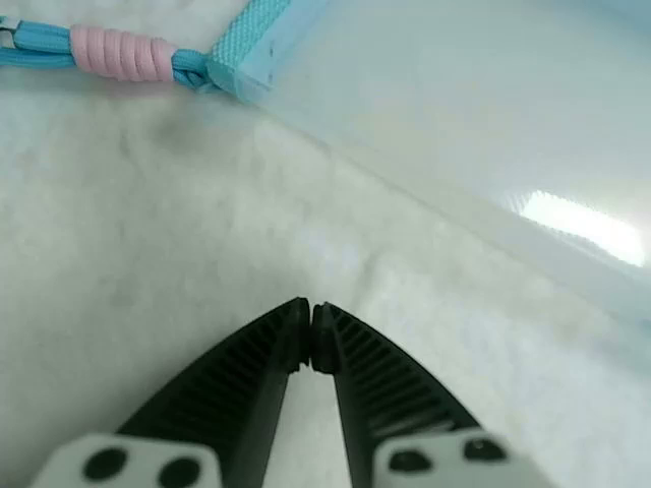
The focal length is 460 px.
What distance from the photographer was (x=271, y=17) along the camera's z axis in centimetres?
17.1

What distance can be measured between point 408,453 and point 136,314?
10.3 centimetres

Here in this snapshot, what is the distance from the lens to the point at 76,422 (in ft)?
0.450

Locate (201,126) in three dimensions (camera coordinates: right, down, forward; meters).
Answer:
(-0.047, -0.041, 0.161)

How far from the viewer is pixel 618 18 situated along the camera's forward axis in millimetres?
185

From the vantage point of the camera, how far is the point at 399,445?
77 mm

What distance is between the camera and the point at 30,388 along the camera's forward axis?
13.8 cm

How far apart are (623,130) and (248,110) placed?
0.460 ft

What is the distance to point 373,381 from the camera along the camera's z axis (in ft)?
0.328

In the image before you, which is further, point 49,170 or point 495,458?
point 49,170

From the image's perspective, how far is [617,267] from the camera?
16.2 centimetres

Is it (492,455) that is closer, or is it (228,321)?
(492,455)

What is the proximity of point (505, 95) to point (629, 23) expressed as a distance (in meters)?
0.066

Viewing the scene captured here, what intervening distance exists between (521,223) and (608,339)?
4.8 cm

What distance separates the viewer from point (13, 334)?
0.142 meters

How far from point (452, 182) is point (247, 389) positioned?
105 millimetres

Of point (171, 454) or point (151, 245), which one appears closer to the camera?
point (171, 454)

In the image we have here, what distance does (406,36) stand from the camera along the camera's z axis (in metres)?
0.176

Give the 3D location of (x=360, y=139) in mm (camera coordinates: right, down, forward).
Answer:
(9, -38, 165)

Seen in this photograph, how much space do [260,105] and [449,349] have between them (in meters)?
0.108

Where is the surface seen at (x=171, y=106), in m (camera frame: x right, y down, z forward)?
(-0.058, -0.048, 0.162)
